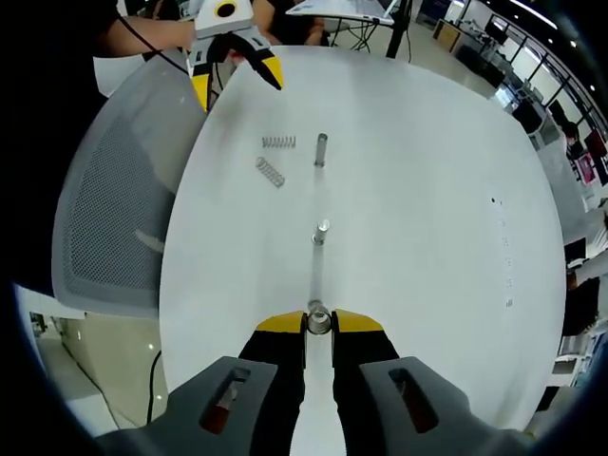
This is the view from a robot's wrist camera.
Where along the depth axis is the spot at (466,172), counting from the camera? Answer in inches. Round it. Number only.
12
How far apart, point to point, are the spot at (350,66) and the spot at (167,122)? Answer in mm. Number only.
434
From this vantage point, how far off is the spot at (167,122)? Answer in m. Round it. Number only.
0.25
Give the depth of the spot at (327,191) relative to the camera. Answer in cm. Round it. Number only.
27
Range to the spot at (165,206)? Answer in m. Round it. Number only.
0.26
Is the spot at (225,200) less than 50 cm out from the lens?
yes
